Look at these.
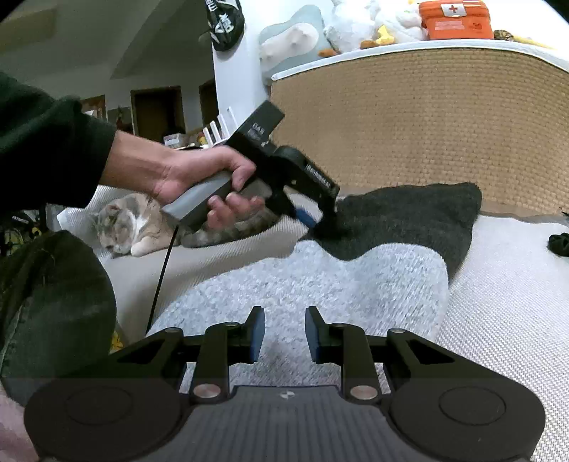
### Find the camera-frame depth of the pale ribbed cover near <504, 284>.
8.4in

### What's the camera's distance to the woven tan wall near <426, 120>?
20.4in

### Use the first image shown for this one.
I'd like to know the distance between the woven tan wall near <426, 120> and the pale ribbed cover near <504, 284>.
18.9in

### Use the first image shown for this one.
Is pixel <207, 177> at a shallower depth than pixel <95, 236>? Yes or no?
yes

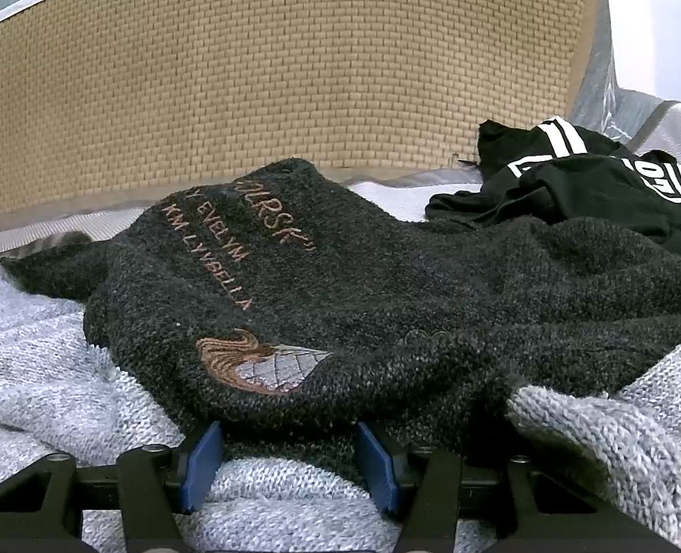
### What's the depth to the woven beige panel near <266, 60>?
20.9in

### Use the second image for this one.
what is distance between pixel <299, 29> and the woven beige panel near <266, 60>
2.4in

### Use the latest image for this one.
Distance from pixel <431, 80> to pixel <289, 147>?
8.3in

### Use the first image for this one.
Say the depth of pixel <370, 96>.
23.6in

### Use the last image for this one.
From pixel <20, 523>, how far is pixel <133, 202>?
24.4in

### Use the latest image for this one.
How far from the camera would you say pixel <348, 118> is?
21.8in

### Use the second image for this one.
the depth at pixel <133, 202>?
23.5in

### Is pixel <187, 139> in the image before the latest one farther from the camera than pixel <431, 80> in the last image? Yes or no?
yes

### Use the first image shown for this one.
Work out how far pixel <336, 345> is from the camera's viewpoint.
3.5in

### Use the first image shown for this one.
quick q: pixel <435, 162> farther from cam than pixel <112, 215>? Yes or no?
yes

